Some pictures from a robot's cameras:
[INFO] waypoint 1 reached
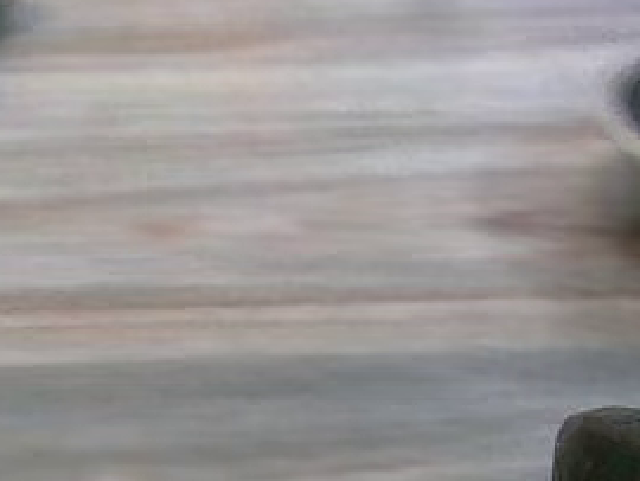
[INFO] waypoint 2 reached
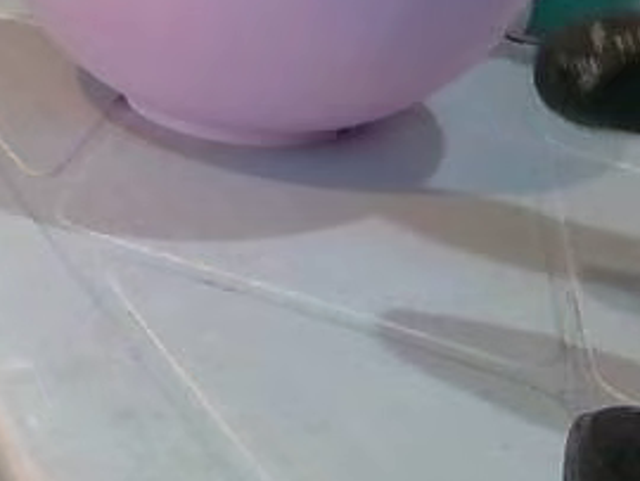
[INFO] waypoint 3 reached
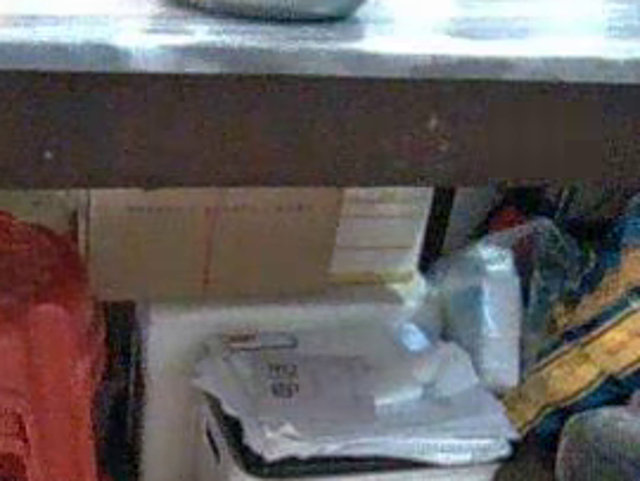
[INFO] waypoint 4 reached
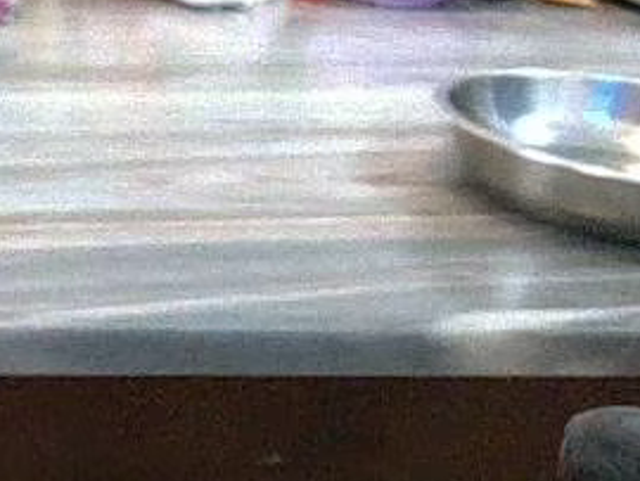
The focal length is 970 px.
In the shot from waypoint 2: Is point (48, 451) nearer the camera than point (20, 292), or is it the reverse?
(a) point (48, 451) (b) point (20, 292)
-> (a)
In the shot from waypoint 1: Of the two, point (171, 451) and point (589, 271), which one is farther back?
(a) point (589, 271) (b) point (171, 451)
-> (a)
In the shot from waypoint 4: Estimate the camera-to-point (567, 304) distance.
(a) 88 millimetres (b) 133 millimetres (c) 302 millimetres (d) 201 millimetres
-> (c)
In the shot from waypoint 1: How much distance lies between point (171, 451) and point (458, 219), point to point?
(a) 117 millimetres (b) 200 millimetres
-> (a)
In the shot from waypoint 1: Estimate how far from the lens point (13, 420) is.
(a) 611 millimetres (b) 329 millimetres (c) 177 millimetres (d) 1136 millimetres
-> (c)
